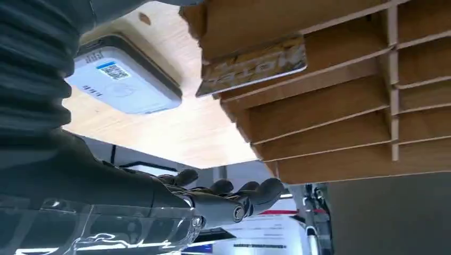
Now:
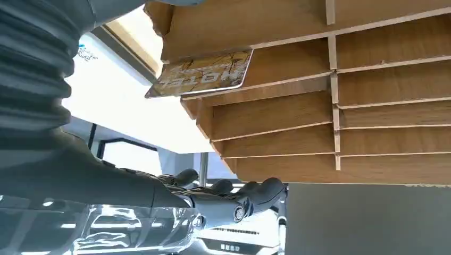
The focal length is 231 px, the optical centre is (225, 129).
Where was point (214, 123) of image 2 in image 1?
[252, 126]
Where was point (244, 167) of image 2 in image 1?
[287, 170]
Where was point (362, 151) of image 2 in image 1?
[425, 135]
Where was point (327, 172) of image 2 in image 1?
[382, 165]
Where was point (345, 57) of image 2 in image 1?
[405, 30]
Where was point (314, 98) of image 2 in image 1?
[362, 84]
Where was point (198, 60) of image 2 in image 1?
[243, 55]
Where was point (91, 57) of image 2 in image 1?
[120, 74]
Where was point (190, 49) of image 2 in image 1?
[232, 45]
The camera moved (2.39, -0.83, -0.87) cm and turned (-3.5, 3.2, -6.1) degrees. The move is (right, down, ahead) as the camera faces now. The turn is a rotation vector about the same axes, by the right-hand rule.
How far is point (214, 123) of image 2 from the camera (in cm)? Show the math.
Same point in image 1: (252, 126)
Lens distortion: small
Corrected for the turn = (252, 126) rotated by (3.5, -3.2, 6.1) degrees = (240, 114)
Disparity in x = 240 − 214 = 26 px
Pixels from centre = 240 − 225 = 15 px
Depth = (focal length × move right − pixels from centre × move ahead) ÷ disparity = (231 × 2.39 − 15 × (-0.87)) ÷ 26 = (552.09 − (-13.05)) ÷ 26 = 565.14 ÷ 26 = 21.7 cm
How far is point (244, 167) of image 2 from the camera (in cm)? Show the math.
Same point in image 1: (287, 170)
Lens distortion: small
Corrected for the turn = (287, 170) rotated by (3.5, -3.2, 6.1) degrees = (269, 161)
Disparity in x = 269 − 244 = 25 px
Pixels from centre = 269 − 225 = 44 px
Depth = (focal length × move right − pixels from centre × move ahead) ÷ disparity = (231 × 2.39 − 44 × (-0.87)) ÷ 25 = (552.09 − (-38.28)) ÷ 25 = 590.37 ÷ 25 = 23.6 cm
